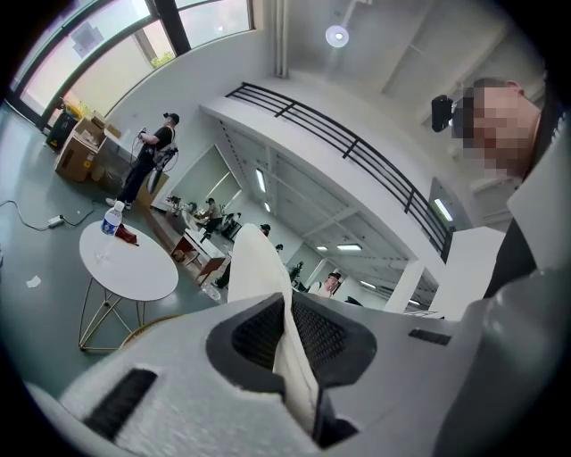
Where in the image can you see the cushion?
[259, 278]

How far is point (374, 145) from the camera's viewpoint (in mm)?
2067

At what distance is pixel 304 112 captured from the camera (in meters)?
2.18

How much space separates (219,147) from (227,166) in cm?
106.0

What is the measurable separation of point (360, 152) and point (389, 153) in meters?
0.68

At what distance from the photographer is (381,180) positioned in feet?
6.55

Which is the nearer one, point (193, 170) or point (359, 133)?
point (359, 133)

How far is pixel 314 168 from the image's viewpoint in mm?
1816

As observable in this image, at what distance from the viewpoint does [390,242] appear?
2.38 meters

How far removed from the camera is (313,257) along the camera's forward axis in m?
5.08

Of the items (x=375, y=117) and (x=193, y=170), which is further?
(x=193, y=170)

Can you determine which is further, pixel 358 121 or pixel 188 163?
pixel 188 163

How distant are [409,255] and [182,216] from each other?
5.05m

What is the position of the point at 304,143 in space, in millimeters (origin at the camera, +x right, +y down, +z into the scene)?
(280, -1272, 1820)

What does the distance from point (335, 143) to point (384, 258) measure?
119.88 inches

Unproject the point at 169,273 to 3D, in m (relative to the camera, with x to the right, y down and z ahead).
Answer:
(-0.568, 0.224, 0.513)

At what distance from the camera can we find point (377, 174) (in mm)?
2010

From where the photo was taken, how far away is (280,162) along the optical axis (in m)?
2.78
